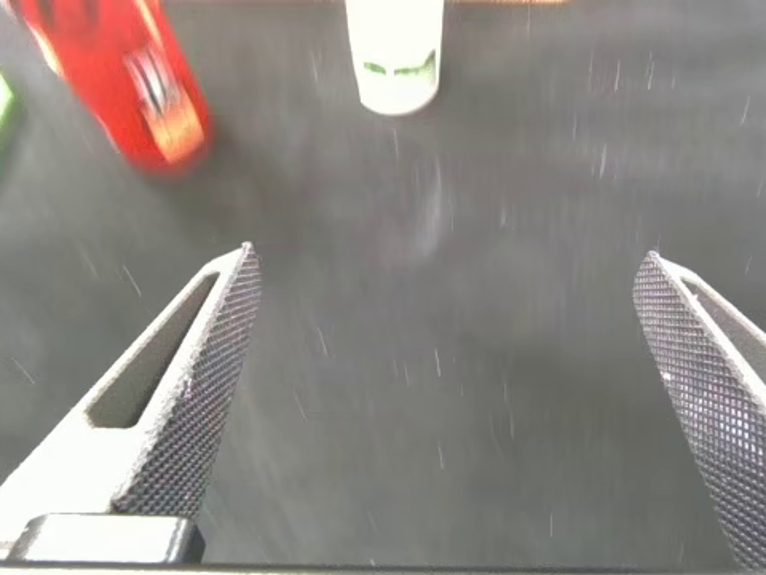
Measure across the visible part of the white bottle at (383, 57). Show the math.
Real size: about 4.9 cm
Endpoints: (353, 57), (439, 57)
Apparent size = 439 - 353 = 86 px
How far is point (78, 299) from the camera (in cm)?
26.3
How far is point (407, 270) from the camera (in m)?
0.26
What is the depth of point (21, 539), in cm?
6.6
